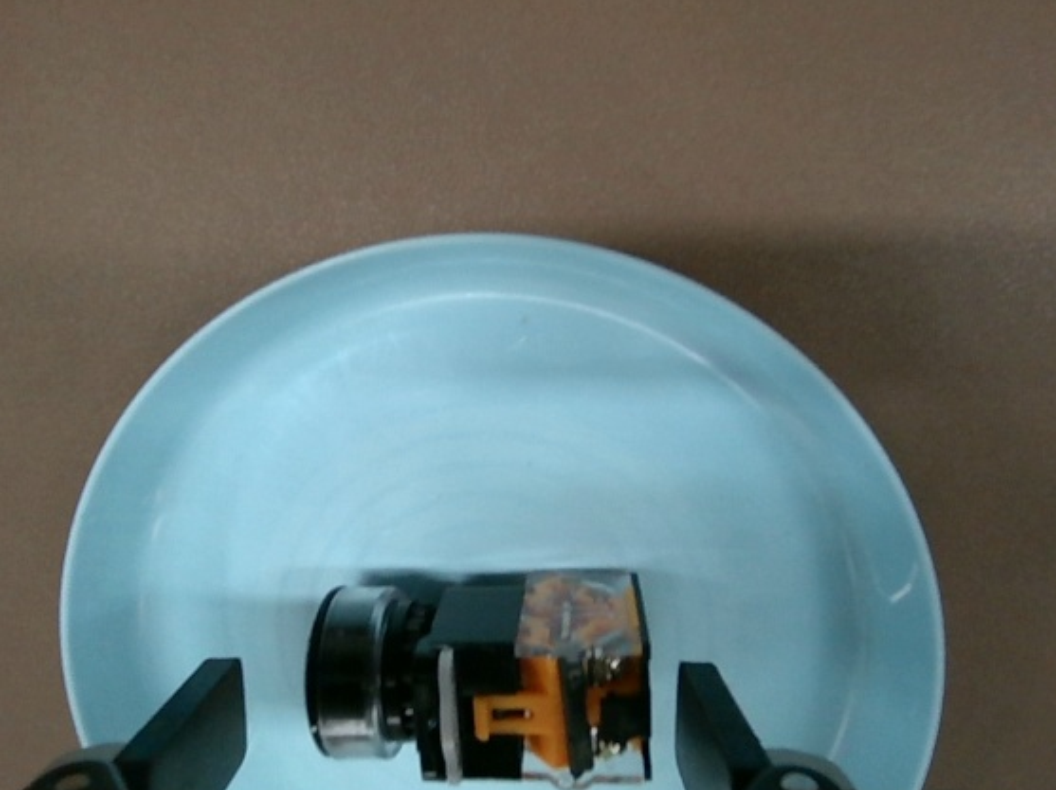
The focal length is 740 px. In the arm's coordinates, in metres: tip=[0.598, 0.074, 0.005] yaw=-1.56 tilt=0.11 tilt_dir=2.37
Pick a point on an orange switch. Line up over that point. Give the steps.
Orange switch: at (531, 679)
Where the gripper would land: (460, 702)
Error right in the image: about 0.017 m
Error up in the image: about 0.019 m
Image right, in the arm's axes = (cos(yaw), sin(yaw)) = (cos(-1.56), sin(-1.56)) = (0.011, -1.000)
Image up, in the arm's axes = (-sin(yaw), cos(yaw)) = (1.000, 0.011)
Move = error right * image right + error up * image up = 0.017 * (0.011, -1.000) + 0.019 * (1.000, 0.011) = (0.019, -0.017) m
Goal = tip + move = (0.598, 0.074) + (0.019, -0.017) = (0.617, 0.057) m
Distance to move = sqrt(0.019^2 + (-0.017)^2) = 0.025 m
Lined up already (within 0.02 m)? 0.025 >= 0.02, so no
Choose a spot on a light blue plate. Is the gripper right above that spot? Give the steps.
Light blue plate: at (503, 417)
Where the gripper would land: (460, 702)
Error right in the image: about 0.011 m
Error up in the image: about 0.064 m
Image right, in the arm's axes = (cos(yaw), sin(yaw)) = (cos(-1.56), sin(-1.56)) = (0.011, -1.000)
Image up, in the arm's axes = (-sin(yaw), cos(yaw)) = (1.000, 0.011)
Move = error right * image right + error up * image up = 0.011 * (0.011, -1.000) + 0.064 * (1.000, 0.011) = (0.064, -0.010) m
Goal = tip + move = (0.598, 0.074) + (0.064, -0.010) = (0.662, 0.064) m
Distance to move = sqrt(0.064^2 + (-0.010)^2) = 0.065 m
Lined up (within 0.02 m)? 0.065 >= 0.02, so no
